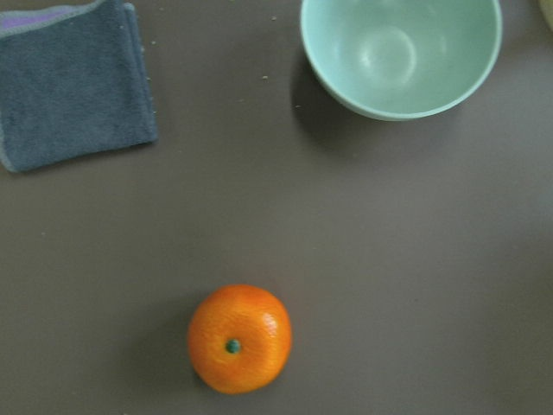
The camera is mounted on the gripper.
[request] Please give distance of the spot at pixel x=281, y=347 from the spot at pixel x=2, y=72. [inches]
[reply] 12.3
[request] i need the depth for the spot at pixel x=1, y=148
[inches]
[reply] 12.3
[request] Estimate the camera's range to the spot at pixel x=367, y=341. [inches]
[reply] 12.2
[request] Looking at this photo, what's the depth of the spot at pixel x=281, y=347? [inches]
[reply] 10.8
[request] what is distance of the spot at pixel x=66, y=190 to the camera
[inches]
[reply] 12.8
